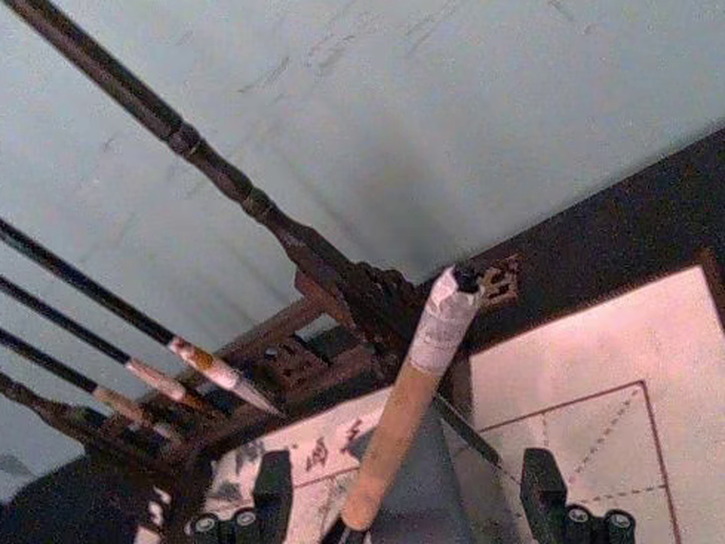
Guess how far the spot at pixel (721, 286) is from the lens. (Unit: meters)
About 0.256 meters.

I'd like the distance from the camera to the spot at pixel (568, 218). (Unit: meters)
Somewhere near 0.368 meters.

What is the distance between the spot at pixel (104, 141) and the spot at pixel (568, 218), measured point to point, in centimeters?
Straight line: 31.1 centimeters.

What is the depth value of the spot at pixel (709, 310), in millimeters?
About 255 millimeters from the camera.

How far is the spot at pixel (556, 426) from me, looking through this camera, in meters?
Depth: 0.277 meters.

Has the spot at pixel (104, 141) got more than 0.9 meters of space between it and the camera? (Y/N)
N.

